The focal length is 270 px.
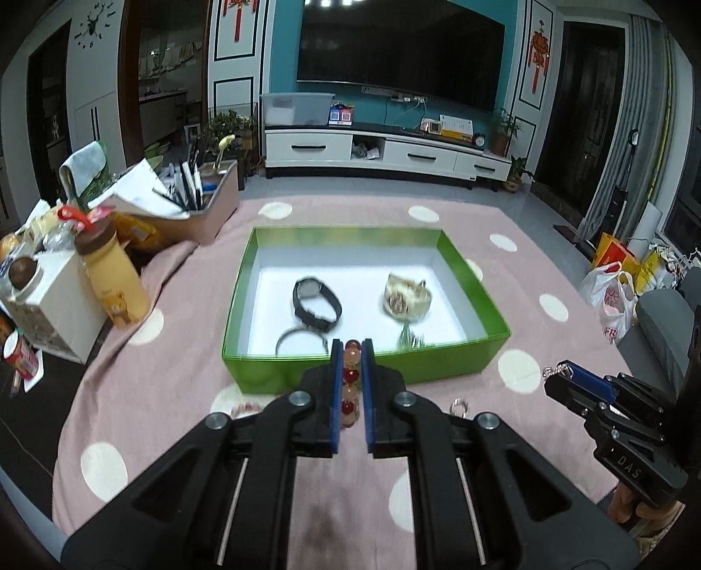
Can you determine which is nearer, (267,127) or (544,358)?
(544,358)

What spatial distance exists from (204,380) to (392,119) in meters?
2.234

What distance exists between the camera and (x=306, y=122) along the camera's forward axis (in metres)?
1.614

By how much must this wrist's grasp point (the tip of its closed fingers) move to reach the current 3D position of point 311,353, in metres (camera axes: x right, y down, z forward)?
(-0.043, 0.049, 0.157)

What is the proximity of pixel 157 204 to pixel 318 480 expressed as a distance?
419 mm

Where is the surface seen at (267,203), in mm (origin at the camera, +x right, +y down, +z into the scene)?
(-181, -163, 556)

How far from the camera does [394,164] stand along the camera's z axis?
6.126 feet

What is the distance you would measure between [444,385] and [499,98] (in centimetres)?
263.8

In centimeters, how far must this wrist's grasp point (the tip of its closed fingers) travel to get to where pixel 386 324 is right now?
20.7

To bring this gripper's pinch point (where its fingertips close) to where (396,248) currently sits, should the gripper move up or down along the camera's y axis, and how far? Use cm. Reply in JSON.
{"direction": "up", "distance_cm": 7.8}

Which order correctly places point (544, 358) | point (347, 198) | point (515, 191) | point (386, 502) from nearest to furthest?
point (386, 502) → point (544, 358) → point (347, 198) → point (515, 191)

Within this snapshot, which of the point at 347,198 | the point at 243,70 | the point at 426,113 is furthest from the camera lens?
the point at 426,113

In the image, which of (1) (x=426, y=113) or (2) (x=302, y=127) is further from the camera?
(1) (x=426, y=113)

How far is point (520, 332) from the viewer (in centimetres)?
33.6

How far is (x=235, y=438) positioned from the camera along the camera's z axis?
0.216 feet

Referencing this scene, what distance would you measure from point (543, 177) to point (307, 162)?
8.393ft

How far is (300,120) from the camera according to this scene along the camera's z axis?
160.0 cm

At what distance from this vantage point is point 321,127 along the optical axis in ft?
5.332

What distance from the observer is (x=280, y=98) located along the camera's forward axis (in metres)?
1.448

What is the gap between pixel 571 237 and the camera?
171.7 cm

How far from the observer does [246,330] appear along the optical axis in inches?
11.15

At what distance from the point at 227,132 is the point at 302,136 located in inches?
22.28

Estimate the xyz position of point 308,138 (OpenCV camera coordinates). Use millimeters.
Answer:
(-288, -944, 1647)

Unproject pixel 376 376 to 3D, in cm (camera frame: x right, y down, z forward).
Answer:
(0.9, 3.5, 9.2)

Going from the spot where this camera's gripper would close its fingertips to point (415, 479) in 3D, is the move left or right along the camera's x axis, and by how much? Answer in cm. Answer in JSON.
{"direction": "right", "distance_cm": 1.6}

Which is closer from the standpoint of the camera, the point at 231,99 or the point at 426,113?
the point at 231,99

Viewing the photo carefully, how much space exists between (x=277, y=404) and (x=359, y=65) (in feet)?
7.186
